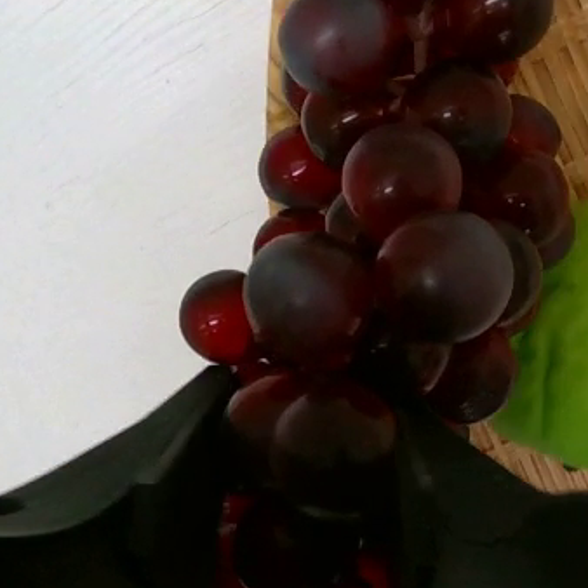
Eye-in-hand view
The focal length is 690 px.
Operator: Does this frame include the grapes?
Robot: Yep
